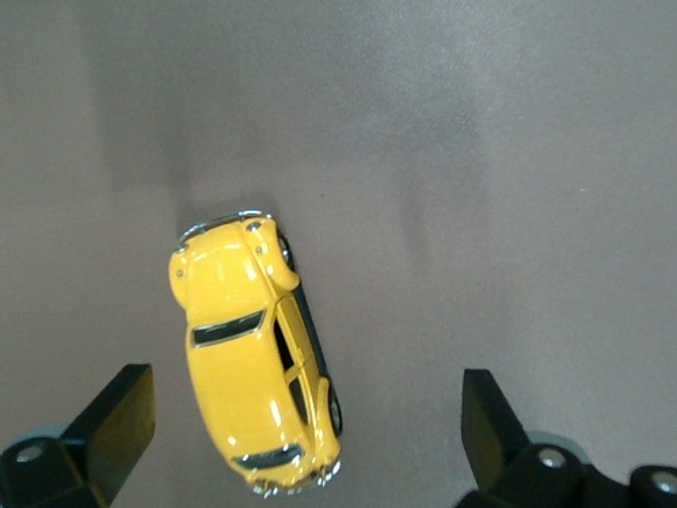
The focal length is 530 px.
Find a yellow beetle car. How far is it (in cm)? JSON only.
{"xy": [270, 409], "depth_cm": 18.8}
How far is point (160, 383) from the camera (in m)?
0.23
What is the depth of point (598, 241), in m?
0.20
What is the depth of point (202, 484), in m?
0.23
